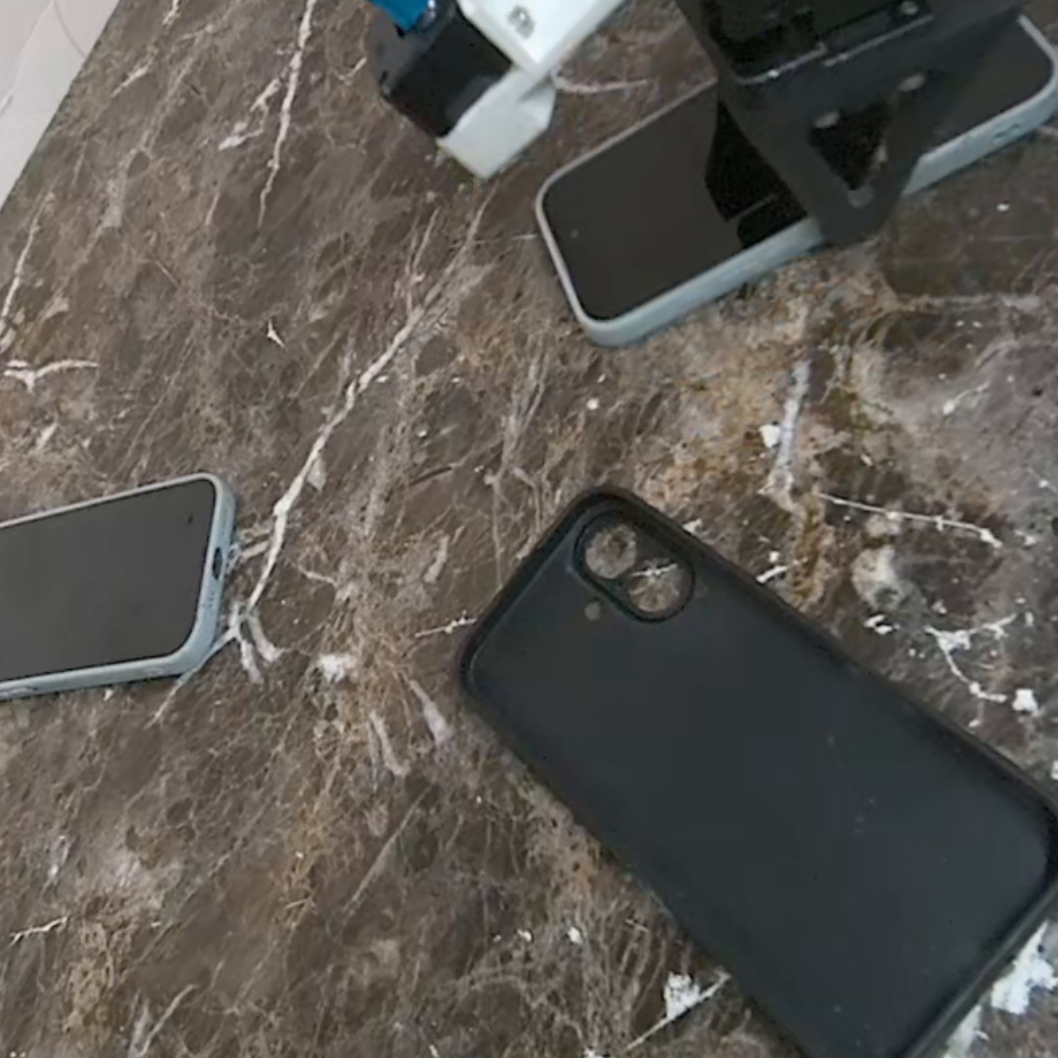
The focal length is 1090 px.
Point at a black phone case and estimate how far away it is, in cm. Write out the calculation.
Pixel: (829, 834)
Opposite edges: (508, 583), (991, 977)
Size in the image = √((991 - 508)² + (977 - 583)²) = 623 px
Physical size ≈ 15.0 cm
Distance = focal length × physical size / size in the image = 1090 × 15.0 / 623 = 26.2 cm
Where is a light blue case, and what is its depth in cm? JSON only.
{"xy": [183, 659], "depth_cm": 38.2}
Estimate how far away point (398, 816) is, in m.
0.317
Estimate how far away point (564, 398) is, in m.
0.356
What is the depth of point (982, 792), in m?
0.243
